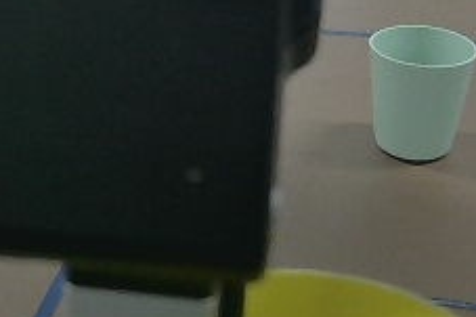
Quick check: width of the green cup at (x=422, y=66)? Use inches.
2.7
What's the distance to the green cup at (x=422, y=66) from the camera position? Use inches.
27.1
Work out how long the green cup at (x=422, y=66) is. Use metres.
0.104
